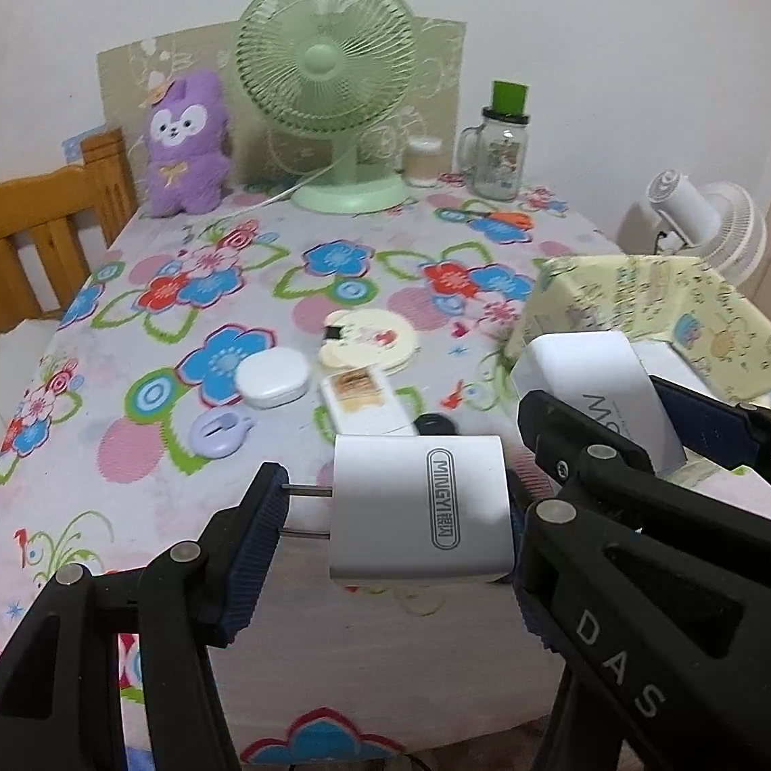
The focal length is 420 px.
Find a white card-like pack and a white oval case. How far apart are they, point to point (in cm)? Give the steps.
White card-like pack: at (360, 400), depth ≈ 26.6 cm
White oval case: at (272, 379), depth ≈ 28.3 cm
Difference across the image ≈ 6.4 cm
Depth difference = 28.3 - 26.6 = 1.7 cm
Total distance = √(difference across the image² + depth difference²) = √(6.4² + 1.7²) = 6.6 cm
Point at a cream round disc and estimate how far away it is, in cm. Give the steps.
Pixel: (371, 337)
Edge pixels: (323, 341), (418, 340)
Span in the image = √((418 - 323)² + (341 - 340)²) = 95 px
True span ≈ 7.5 cm
Distance = focal length × true span / span in the image = 420 × 7.5 / 95 = 33.2 cm
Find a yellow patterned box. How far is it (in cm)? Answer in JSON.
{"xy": [651, 297], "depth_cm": 30.0}
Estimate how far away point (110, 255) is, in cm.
45.0
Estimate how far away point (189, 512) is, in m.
0.221
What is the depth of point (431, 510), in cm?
9.6
